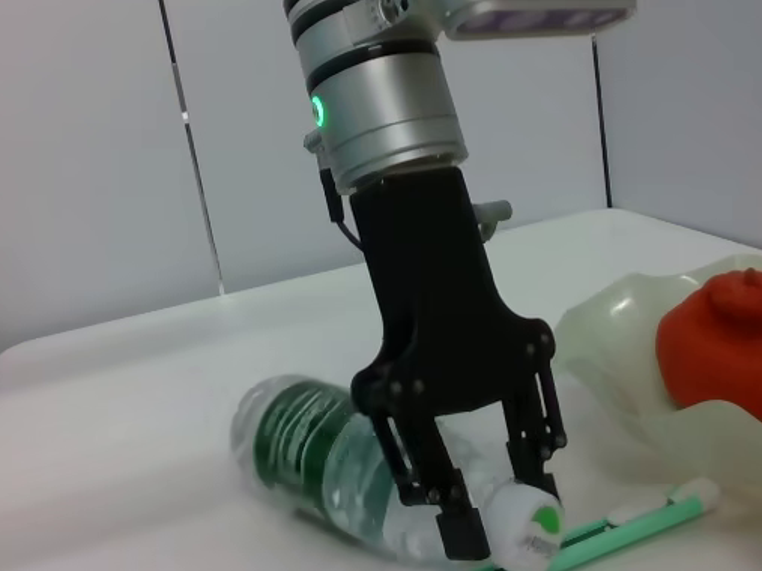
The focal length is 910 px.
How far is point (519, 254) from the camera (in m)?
0.821
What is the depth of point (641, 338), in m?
0.510
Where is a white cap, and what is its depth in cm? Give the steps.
Pixel: (522, 516)
Edge pixels: (484, 517), (559, 542)
Size in pixels = sqrt((559 - 484)^2 + (542 - 517)^2) = 79 px
Physical size ≈ 2.9 cm
Distance = focal length * physical size / size in pixels = 910 * 2.9 / 79 = 33.4 cm
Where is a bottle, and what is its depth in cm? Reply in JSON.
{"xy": [308, 453], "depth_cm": 40.6}
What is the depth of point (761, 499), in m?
0.396
